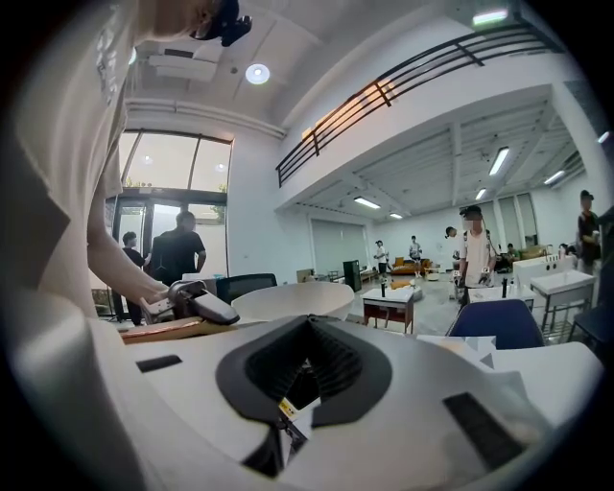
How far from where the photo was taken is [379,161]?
2.344m

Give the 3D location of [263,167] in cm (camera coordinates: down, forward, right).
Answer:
(-218.4, 380.1, -129.1)

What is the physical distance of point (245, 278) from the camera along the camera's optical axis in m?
1.116

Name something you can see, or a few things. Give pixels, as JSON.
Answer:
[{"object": "pan", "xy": [293, 299]}]

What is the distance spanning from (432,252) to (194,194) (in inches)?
319.86

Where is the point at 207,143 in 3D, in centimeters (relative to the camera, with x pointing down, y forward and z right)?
(-278.8, 308.8, -280.5)

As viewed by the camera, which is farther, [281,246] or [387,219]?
[387,219]

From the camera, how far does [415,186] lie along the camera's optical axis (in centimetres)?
323.2

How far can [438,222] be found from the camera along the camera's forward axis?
4551mm

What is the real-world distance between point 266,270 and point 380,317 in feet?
8.818

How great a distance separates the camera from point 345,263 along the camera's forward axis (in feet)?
16.281

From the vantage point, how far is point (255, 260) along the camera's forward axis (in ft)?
11.048

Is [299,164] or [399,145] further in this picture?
[299,164]

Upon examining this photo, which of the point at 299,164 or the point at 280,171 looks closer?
the point at 299,164

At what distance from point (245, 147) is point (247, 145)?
101 millimetres

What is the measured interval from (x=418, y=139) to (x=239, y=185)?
383.4cm

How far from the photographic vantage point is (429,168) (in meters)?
2.344

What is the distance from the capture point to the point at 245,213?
11.050ft
